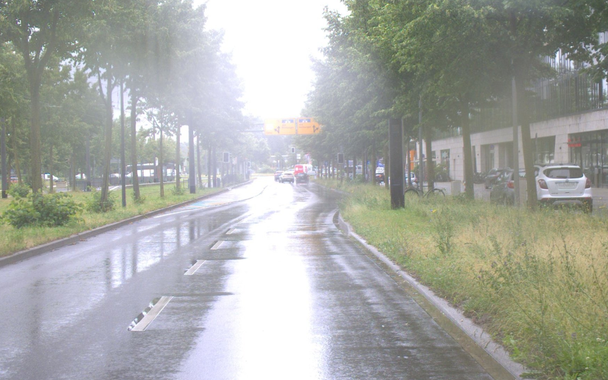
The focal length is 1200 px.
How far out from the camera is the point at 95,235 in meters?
26.1

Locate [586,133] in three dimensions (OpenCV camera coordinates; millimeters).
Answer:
(18435, -3654, 78427)

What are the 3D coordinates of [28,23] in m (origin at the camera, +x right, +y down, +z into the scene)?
(-6.15, -3.67, 26.66)

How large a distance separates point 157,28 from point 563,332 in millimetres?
30313

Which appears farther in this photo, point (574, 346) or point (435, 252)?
point (435, 252)

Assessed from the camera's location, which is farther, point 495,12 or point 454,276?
point 495,12

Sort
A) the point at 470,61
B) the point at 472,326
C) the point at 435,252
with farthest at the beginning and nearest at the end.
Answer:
1. the point at 470,61
2. the point at 435,252
3. the point at 472,326

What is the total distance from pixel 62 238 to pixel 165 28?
53.6 ft

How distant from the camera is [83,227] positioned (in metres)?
26.5

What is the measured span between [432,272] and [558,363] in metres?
7.16

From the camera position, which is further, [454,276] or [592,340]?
[454,276]

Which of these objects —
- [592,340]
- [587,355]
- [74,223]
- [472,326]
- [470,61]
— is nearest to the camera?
[587,355]

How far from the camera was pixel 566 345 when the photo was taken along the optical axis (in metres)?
8.60

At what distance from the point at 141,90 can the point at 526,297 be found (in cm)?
3887

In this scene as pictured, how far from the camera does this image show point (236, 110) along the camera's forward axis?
262ft

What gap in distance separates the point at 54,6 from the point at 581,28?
12695 mm

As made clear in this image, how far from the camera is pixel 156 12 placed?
3945cm

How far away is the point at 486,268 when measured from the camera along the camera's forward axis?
42.9 feet

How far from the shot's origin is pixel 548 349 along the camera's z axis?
8782 mm

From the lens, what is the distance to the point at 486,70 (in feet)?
101

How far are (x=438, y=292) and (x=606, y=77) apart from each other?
5.29m

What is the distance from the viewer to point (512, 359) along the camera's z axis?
9626 millimetres

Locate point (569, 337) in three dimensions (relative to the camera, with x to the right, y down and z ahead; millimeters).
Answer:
(1850, 1018, 8368)
